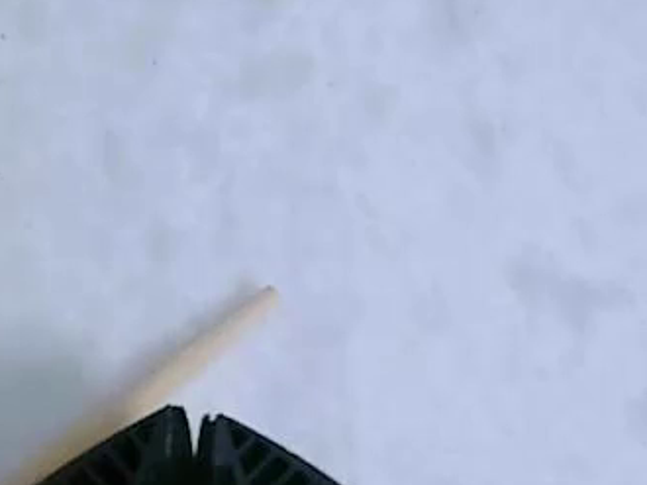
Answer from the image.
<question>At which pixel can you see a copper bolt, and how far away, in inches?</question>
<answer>Copper bolt not found</answer>
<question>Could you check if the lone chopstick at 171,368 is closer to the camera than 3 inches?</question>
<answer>No</answer>
